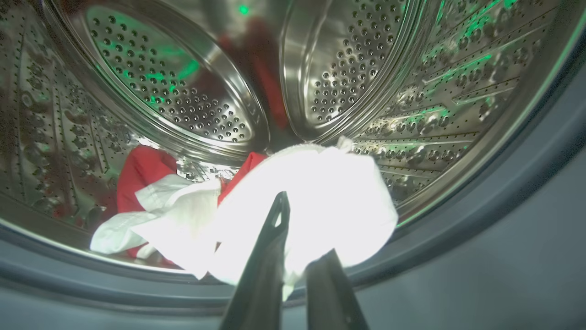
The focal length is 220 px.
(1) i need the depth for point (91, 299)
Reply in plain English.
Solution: The z-distance from the camera to point (91, 299) is 138 millimetres.
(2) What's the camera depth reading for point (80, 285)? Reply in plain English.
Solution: In this image, the depth of point (80, 285) is roughly 139 millimetres.
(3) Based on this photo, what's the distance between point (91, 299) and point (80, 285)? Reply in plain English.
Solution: Point (80, 285) lies at a distance from point (91, 299) of about 12 millimetres.
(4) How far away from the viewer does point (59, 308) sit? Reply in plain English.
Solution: The z-distance from the camera to point (59, 308) is 126 millimetres.
